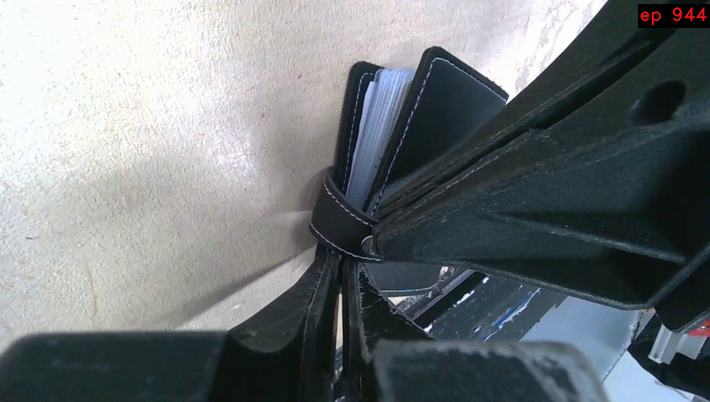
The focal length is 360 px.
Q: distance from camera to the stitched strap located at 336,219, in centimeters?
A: 13
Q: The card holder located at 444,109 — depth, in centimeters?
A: 15
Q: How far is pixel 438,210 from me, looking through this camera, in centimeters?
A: 10
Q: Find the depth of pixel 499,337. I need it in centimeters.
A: 32
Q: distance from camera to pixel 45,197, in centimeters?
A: 10
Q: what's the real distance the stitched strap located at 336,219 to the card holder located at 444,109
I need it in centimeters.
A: 6
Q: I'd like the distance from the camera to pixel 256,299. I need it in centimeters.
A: 15
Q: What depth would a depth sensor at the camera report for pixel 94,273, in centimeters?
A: 11
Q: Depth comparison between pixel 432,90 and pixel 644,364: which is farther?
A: pixel 644,364
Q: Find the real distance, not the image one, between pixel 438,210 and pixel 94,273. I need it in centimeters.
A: 11
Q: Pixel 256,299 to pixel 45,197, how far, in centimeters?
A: 8
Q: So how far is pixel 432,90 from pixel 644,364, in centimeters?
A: 164
